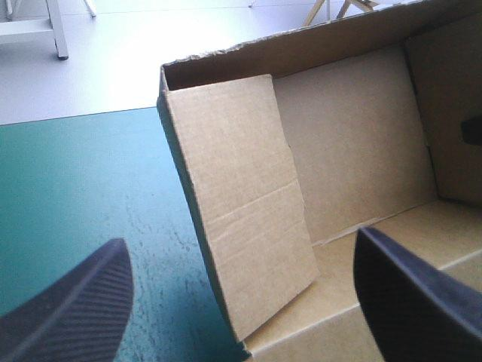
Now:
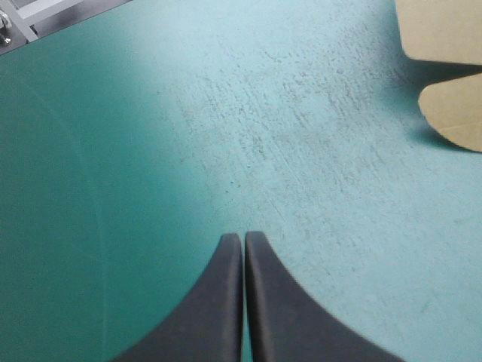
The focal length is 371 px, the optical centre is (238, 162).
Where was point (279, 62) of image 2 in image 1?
[187, 251]
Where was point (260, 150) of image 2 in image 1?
out of view
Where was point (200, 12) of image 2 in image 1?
[115, 161]
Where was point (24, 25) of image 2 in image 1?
out of view
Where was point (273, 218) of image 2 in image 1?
out of view
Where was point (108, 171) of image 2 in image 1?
out of view
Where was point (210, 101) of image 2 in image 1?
hidden
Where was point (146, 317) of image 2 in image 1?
out of view
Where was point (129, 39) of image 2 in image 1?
[18, 172]
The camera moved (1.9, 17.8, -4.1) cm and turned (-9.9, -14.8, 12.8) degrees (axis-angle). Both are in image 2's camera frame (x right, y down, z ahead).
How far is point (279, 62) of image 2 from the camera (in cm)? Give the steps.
Match in image 1: (187, 251)
Lens distortion: small
Corrected for the turn = (187, 251) rotated by (9.9, 14.8, -12.8) degrees = (296, 184)
Parallax in y = 184 - 62 = 122 px
Pixels from centre = 184 - 162 = 22 px
Depth = (focal length · move down - pixels from centre · move ahead) / parallax = (371 · 17.8 - 22 · (-4.1)) / 122 = (6603.8 - (-90.2)) / 122 = 6694 / 122 = 54.9 cm
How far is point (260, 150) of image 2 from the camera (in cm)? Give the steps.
Match in image 1: out of view, so can't triangulate
Depth ≈ 48.6 cm
